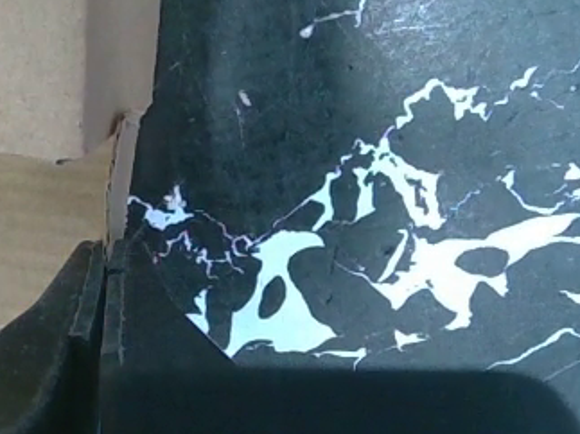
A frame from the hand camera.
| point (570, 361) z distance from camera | 173mm. |
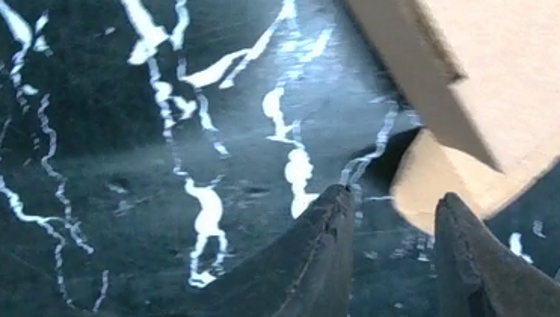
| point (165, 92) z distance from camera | 214mm. |
